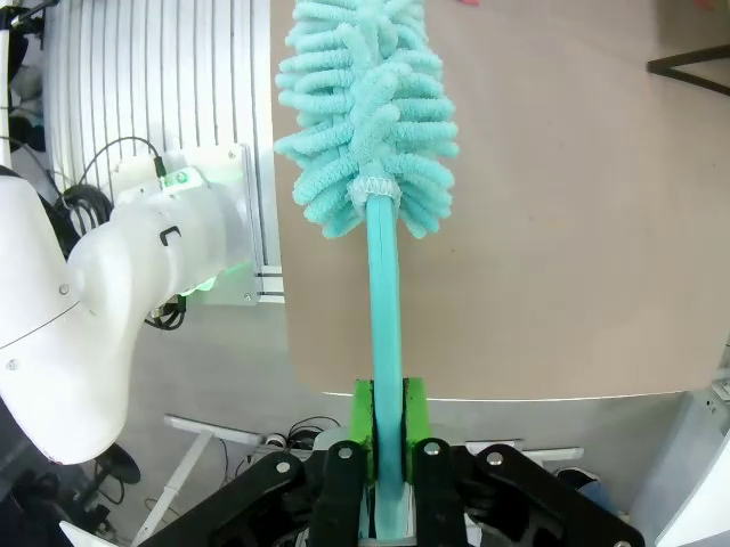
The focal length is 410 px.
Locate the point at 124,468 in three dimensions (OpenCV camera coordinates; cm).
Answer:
(-137.3, 107.4, 192.0)

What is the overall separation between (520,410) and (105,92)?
1560mm

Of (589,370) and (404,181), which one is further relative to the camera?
(589,370)

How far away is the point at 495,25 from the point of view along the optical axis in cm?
32.6

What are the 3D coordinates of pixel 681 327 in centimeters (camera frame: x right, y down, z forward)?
(40.1, 5.6, 40.5)

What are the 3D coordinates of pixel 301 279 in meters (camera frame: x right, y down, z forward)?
(-0.066, -0.003, 0.441)

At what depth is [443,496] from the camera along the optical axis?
8.3 centimetres

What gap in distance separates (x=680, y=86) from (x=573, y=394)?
15.32 inches

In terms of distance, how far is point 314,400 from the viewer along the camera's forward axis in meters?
1.571

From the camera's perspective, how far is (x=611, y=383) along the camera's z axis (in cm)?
44.1

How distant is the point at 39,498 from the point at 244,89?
6.716ft

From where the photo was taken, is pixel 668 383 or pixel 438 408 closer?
pixel 668 383

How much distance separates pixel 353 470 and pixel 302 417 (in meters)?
1.614

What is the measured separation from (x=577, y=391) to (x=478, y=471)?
437 millimetres

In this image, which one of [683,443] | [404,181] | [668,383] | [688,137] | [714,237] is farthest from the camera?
[683,443]

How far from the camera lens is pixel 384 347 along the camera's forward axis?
0.130 metres

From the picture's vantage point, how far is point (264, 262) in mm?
591

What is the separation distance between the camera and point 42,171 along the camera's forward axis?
55.9 centimetres

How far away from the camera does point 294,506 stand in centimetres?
9.5

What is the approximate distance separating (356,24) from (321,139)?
50 millimetres

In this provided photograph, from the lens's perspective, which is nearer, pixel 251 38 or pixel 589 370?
pixel 589 370

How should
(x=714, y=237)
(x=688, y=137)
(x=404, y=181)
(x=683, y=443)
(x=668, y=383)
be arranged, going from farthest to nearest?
(x=683, y=443) > (x=668, y=383) > (x=714, y=237) > (x=688, y=137) > (x=404, y=181)

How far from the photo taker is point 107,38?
48.4 centimetres
